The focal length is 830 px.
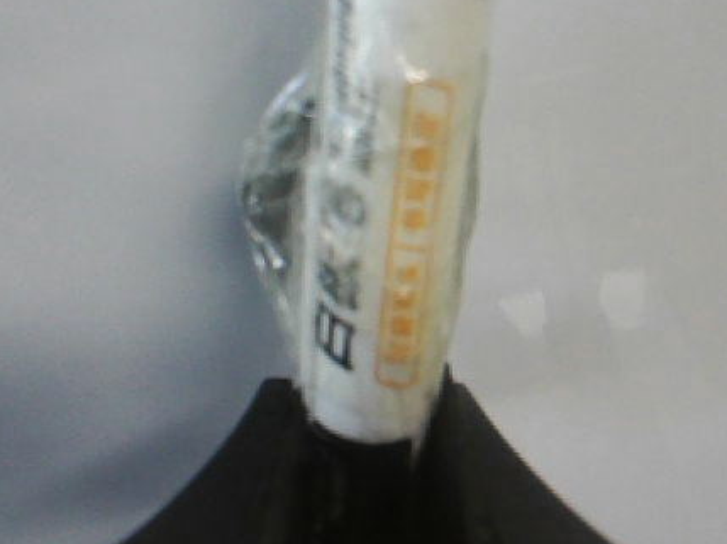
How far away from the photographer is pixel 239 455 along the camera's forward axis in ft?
0.31

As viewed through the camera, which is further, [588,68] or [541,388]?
[541,388]

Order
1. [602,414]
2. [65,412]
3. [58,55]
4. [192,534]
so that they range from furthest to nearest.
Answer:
[602,414], [65,412], [58,55], [192,534]

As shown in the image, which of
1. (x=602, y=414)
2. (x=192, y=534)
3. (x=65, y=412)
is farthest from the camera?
(x=602, y=414)

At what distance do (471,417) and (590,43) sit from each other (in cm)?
6.9

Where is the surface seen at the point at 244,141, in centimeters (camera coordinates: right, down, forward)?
(-1.9, -2.1, 13.4)

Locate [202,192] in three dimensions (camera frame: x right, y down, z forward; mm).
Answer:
(-26, -13, 136)

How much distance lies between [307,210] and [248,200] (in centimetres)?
3.5

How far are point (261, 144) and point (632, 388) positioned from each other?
0.10 m

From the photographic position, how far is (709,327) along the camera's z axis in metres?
0.17

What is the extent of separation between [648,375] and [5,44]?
5.39 inches

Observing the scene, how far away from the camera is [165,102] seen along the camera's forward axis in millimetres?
128

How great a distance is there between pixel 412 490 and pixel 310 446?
0.047ft

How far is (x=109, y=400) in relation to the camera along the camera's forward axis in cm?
15.5

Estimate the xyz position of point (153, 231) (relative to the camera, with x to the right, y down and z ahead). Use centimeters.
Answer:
(-3.5, -0.7, 13.8)

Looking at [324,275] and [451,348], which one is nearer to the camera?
[324,275]

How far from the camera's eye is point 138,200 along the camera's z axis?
13.4 cm

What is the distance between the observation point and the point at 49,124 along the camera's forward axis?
0.412 feet

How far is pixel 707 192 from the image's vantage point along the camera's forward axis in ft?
0.52

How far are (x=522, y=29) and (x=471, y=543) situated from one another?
0.279 ft

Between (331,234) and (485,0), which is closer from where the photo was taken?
(331,234)

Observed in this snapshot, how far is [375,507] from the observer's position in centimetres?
10.3

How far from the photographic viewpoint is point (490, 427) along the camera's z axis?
0.346 ft
